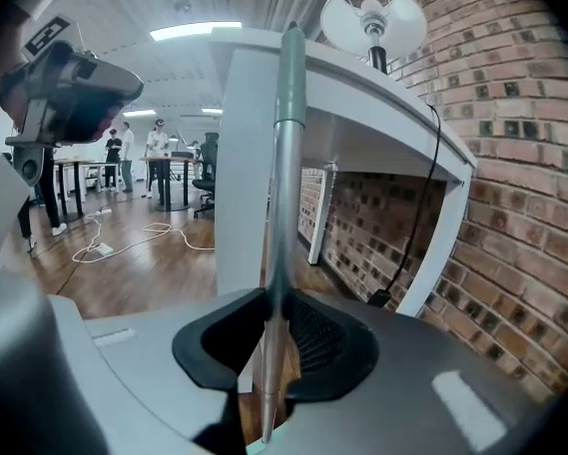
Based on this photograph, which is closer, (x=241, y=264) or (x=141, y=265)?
(x=241, y=264)

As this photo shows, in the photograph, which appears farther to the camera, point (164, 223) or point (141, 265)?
point (164, 223)

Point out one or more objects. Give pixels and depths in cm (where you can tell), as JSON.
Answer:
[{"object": "broom", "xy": [282, 214], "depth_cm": 9.1}, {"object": "black cable", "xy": [427, 191]}]

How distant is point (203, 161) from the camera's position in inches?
80.46

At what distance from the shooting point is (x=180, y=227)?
4.515 ft

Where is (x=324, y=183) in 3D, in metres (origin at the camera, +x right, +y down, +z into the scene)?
(0.263, -0.281, 0.922)

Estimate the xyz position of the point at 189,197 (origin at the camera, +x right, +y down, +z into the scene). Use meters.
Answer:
(-1.985, -0.615, 2.782)

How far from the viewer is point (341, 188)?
87.0 cm

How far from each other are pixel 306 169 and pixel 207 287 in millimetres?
1273

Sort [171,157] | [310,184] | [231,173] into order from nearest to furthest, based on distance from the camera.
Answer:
1. [231,173]
2. [310,184]
3. [171,157]

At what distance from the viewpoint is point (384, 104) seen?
12.9cm

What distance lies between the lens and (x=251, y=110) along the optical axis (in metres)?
0.105

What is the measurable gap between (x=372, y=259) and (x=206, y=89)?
512.2 centimetres

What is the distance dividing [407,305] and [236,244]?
0.534 metres

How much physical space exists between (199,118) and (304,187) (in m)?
5.281

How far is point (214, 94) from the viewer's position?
10.274ft

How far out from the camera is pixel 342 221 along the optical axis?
0.866m

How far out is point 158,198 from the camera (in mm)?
2406
